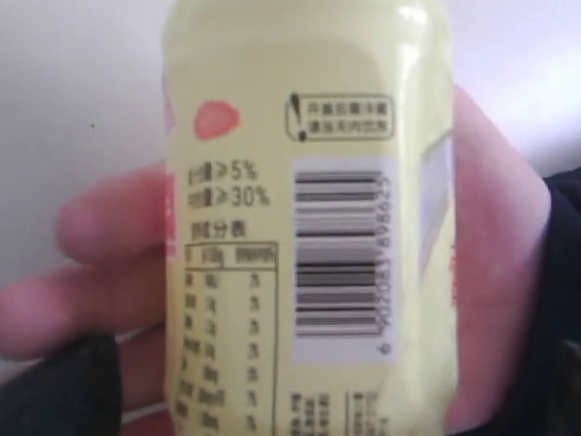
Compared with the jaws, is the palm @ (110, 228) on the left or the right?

left

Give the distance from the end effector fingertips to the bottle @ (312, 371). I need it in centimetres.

3.2 cm

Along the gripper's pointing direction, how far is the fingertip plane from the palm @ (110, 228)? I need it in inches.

0.4 in

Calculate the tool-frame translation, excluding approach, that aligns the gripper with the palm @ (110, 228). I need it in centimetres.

4.8 cm to the left and 3.0 cm up

